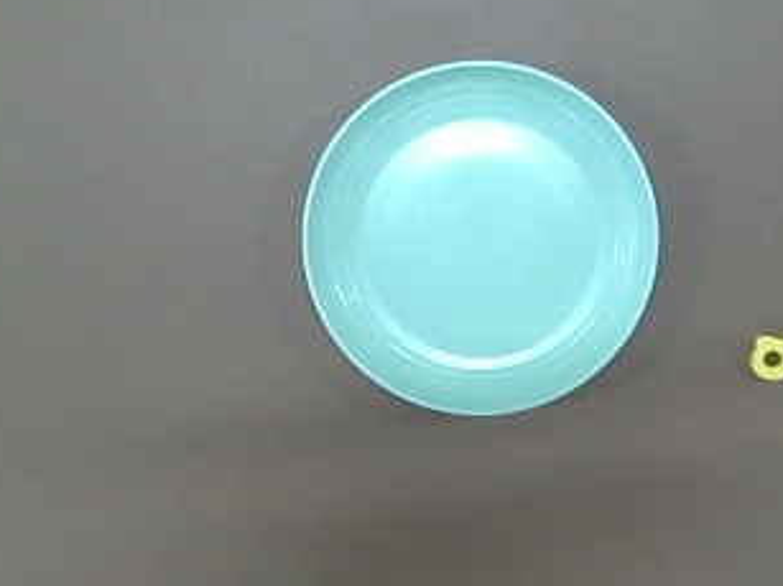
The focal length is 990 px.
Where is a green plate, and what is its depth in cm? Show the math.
Location: (483, 228)
Opposite edges: (304, 238), (656, 238)
Span in the image = 656 − 304 = 352 px
Real span ≈ 19.5 cm
Distance = focal length × real span ÷ span in the image = 990 × 19.5 ÷ 352 = 54.8 cm
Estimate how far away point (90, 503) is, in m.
0.591
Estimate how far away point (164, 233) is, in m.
0.571
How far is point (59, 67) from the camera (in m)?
0.560
